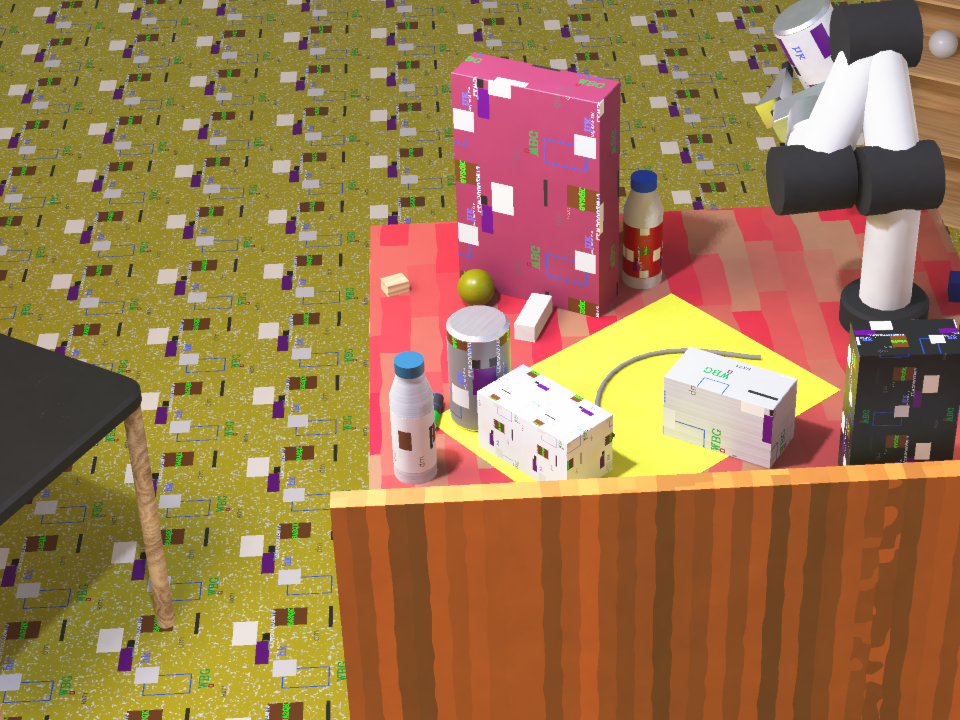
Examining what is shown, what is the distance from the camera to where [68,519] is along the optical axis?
3419 millimetres

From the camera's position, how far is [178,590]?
3.26 m

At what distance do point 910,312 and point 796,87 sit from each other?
2.48m

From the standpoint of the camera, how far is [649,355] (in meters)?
2.22

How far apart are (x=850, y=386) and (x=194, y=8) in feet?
11.16

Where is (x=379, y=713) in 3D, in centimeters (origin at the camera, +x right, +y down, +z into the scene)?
(-8.4, 29.6, 168.1)

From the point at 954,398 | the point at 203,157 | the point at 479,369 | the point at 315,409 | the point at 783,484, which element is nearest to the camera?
the point at 783,484

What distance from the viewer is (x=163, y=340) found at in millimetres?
3852

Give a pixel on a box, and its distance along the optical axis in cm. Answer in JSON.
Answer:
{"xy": [729, 407], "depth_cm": 203.9}

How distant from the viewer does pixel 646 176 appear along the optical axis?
7.466 ft

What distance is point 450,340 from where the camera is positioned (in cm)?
206.8

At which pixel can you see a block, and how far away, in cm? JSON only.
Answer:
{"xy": [395, 285], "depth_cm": 233.3}

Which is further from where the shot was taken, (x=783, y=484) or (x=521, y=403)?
(x=521, y=403)

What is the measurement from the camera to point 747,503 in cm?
156.7

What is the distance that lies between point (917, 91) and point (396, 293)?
2.14 metres

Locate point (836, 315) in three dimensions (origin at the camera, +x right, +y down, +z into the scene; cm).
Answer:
(40.4, -5.0, 228.0)

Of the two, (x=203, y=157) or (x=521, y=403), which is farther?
(x=203, y=157)

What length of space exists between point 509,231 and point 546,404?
0.31 m

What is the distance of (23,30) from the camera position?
4990 mm
